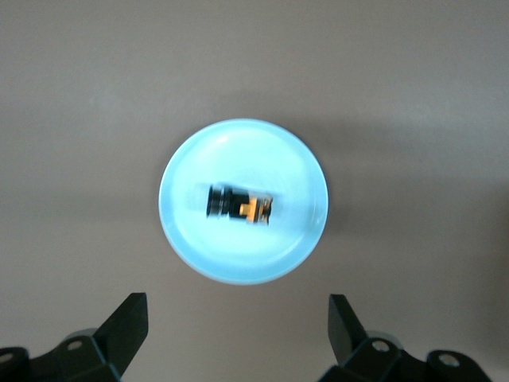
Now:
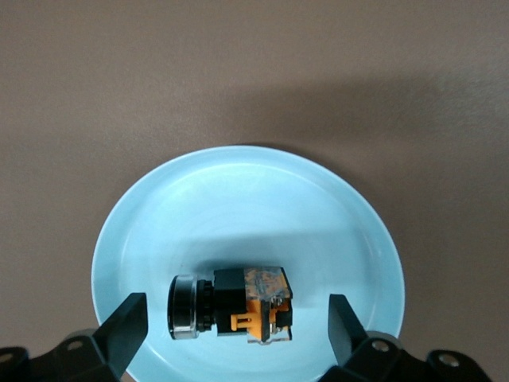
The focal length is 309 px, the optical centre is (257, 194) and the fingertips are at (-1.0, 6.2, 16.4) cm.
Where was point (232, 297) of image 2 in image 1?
[242, 197]
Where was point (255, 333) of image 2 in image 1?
[250, 218]
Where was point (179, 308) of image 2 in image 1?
[214, 199]
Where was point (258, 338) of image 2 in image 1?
[252, 221]
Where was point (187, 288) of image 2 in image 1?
[218, 190]
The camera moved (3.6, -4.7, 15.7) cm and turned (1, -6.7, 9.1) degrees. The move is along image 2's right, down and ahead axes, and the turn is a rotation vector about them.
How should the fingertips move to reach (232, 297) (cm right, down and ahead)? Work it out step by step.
In image 1: (242, 197)
Lens distortion: small
Without the rotation = (242, 197) rotated by (-1, 6.7, -9.1) degrees = (279, 202)
Parallax in y = 202 − 297 = -95 px
Pixels from centre = 202 − 194 = 8 px
Depth = (focal length × move down − pixels from centre × move ahead) ÷ parallax = (309 × (-4.7) − 8 × 15.7) ÷ (-95) = (-1452.3 − 125.6) ÷ (-95) = -1577.9 ÷ (-95) = 16.6 cm
Right of the camera = (x − centre x) × depth ÷ focal length = (232 − 257) × 16.6 ÷ 309 = -1.3 cm
Down from the camera = (y − centre y) × depth ÷ focal length = (297 − 194) × 16.6 ÷ 309 = 5.5 cm
Offset = (right, down, depth) − fingertips = (-1.3, 5.5, 16.6) − (-1.0, 6.2, 16.4) = (-0.3, -0.7, 0.2) cm
Between the fingers? yes
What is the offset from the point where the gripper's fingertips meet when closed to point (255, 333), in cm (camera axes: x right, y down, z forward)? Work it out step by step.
In image 1: (250, 218)
Lens distortion: small
Without the rotation = (250, 218) rotated by (-1, 6.7, -9.1) degrees = (290, 221)
Parallax in y = 221 − 333 = -112 px
Pixels from centre = 221 − 194 = 27 px
Depth = (focal length × move down − pixels from centre × move ahead) ÷ parallax = (309 × (-4.7) − 27 × 15.7) ÷ (-112) = (-1452.3 − 423.9) ÷ (-112) = -1876.2 ÷ (-112) = 16.8 cm
Right of the camera = (x − centre x) × depth ÷ focal length = (255 − 257) × 16.8 ÷ 309 = -0.1 cm
Down from the camera = (y − centre y) × depth ÷ focal length = (333 − 194) × 16.8 ÷ 309 = 7.6 cm
Offset = (right, down, depth) − fingertips = (-0.1, 7.6, 16.8) − (-1.0, 6.2, 16.4) = (0.9, 1.4, 0.4) cm
Between the fingers? maybe
